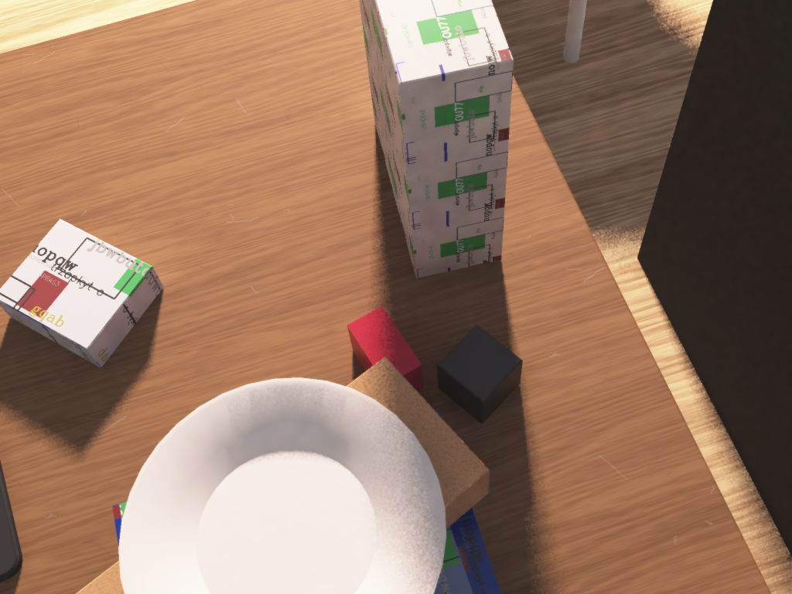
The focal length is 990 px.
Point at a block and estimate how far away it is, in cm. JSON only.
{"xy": [479, 373], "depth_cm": 62.2}
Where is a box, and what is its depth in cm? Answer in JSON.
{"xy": [442, 124], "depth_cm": 55.8}
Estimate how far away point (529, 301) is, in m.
0.689
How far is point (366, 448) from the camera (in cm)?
54.0
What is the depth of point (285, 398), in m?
0.553
